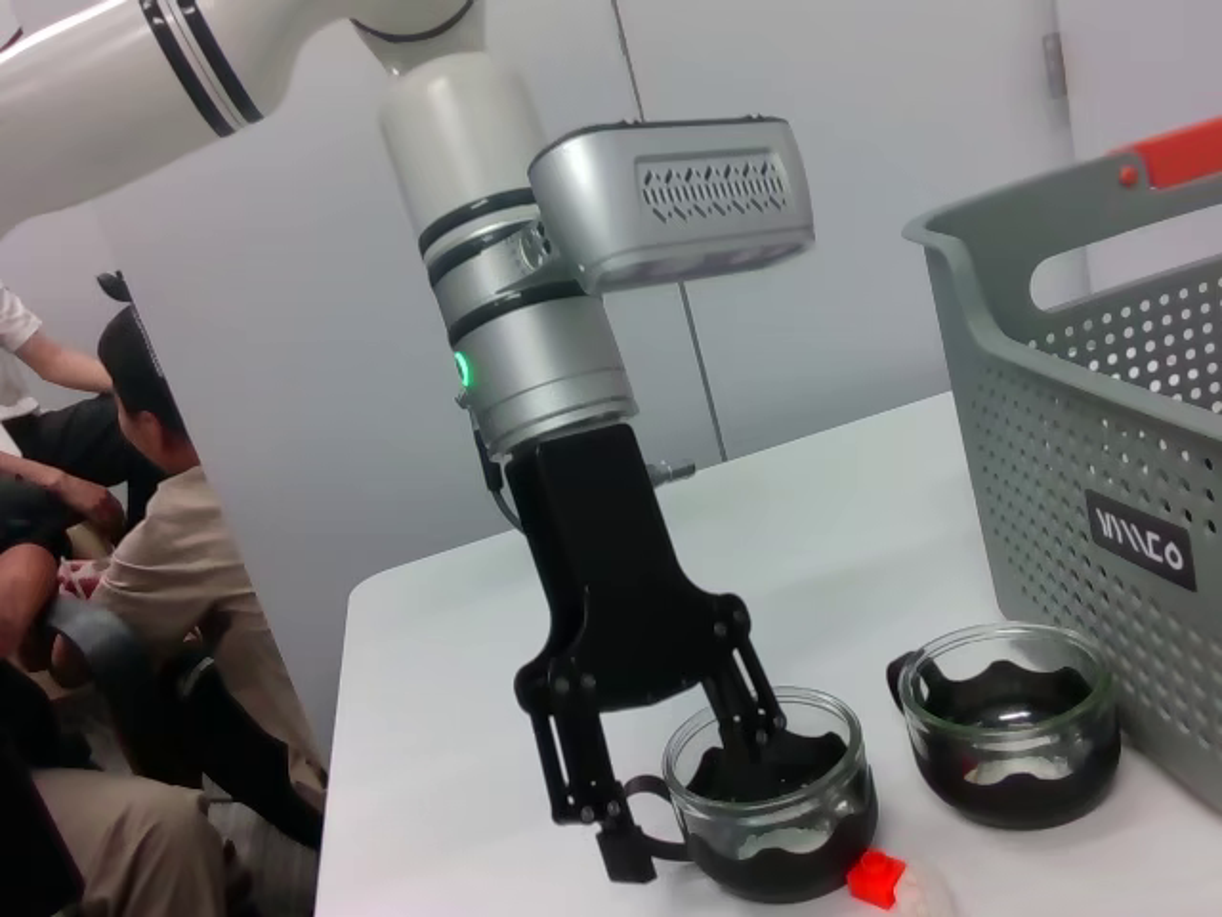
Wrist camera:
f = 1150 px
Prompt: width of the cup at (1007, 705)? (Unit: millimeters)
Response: 76 millimeters

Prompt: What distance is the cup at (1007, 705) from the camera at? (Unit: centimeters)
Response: 47.4 centimeters

